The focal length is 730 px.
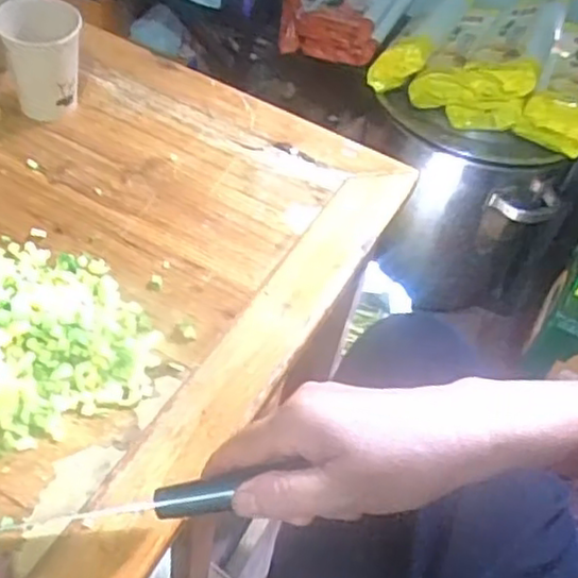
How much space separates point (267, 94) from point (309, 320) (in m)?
1.070

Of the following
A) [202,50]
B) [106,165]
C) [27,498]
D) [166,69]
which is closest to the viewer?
[27,498]

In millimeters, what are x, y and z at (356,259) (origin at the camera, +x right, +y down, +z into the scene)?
(55, -24, 604)

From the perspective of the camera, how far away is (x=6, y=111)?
657 mm

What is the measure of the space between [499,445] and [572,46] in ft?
3.578

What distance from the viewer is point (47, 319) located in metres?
0.483

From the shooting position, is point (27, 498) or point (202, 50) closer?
point (27, 498)

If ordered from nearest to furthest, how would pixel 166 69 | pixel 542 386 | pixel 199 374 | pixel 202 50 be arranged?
pixel 542 386
pixel 199 374
pixel 166 69
pixel 202 50

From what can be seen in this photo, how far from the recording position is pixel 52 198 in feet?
1.967

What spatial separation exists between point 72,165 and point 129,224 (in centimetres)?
8.8

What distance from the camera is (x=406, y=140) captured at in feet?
4.024

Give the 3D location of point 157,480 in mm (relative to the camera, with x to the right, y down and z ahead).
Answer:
(-83, 120, 458)

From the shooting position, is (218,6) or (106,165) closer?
(106,165)

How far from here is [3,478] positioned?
44.7cm

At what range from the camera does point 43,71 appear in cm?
62.3

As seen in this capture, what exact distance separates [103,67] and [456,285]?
2.844 feet

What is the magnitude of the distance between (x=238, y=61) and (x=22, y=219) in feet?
3.088

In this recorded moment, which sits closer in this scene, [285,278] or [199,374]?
[199,374]

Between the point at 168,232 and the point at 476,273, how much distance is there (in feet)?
2.984

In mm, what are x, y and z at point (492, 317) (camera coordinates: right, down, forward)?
(400, 54, 1468)

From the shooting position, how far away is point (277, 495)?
1.141 ft

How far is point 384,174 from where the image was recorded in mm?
681

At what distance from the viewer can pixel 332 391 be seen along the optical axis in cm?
37.9
